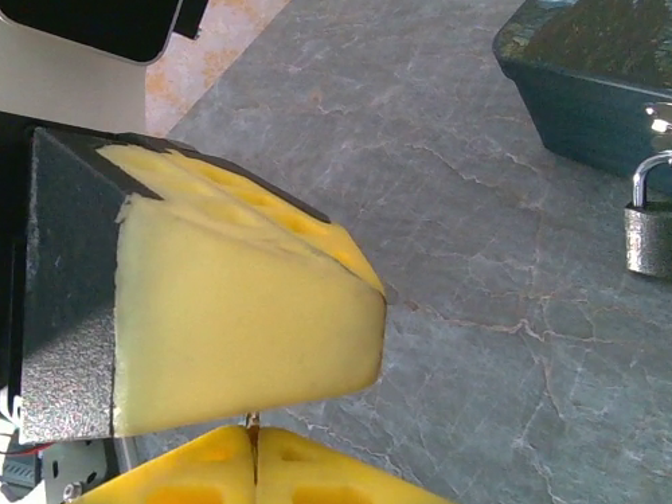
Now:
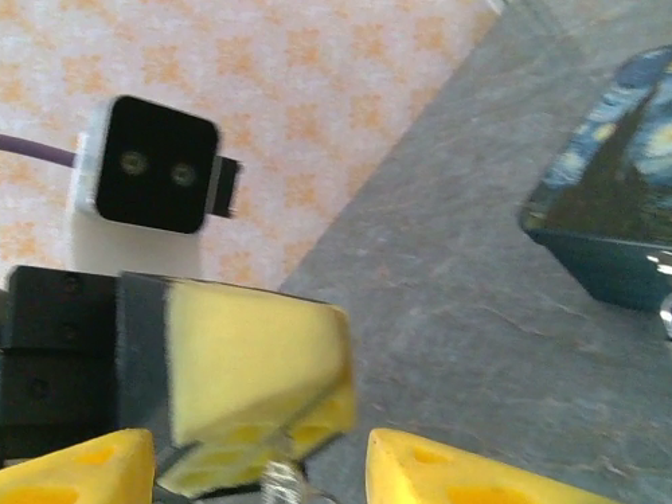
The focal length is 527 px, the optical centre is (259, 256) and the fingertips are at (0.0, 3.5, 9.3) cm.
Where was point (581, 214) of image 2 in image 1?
[573, 44]
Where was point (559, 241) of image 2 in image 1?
[537, 77]
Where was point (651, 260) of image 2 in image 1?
[647, 112]
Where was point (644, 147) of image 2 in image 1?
out of view
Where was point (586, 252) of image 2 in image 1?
[565, 93]
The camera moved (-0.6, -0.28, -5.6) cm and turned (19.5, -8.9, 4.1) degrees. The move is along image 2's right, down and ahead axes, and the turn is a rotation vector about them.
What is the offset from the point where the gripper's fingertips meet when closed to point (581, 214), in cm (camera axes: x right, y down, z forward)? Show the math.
Same point in image 1: (573, 44)
Lens distortion: small
With the camera's turn undone = (573, 44) rotated by (-19.5, 8.9, -4.1) degrees = (652, 198)
Disparity in x = 652 - 581 = 71 px
Pixels from centre = 652 - 259 = 393 px
Depth = (focal length · move right - pixels from centre · move ahead) / disparity = (527 · (-0.6) - 393 · (-5.6)) / 71 = (-316.2 - (-2200.8)) / 71 = 1884.6 / 71 = 26.5 cm
Right of the camera ≈ 16.4 cm
Down from the camera ≈ -2.1 cm
From the fingertips = (right, down, depth) - fingertips = (16.4, -2.1, 26.5) - (0.0, 3.5, 9.3) = (16.4, -5.6, 17.2) cm
Between the fingers? no
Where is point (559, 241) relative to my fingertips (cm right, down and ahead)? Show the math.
Same point in image 1: (537, 77)
Lens distortion: small
With the camera's turn undone = (537, 77) rotated by (-19.5, 8.9, -4.1) degrees = (622, 233)
Disparity in x = 622 - 559 = 63 px
Pixels from centre = 622 - 259 = 363 px
Depth = (focal length · move right - pixels from centre · move ahead) / disparity = (527 · (-0.6) - 363 · (-5.6)) / 63 = (-316.2 - (-2032.8)) / 63 = 1716.6 / 63 = 27.2 cm
Right of the camera ≈ 15.7 cm
Down from the camera ≈ -0.8 cm
From the fingertips = (right, down, depth) - fingertips = (15.7, -0.8, 27.2) - (0.0, 3.5, 9.3) = (15.7, -4.3, 17.9) cm
Between the fingers? no
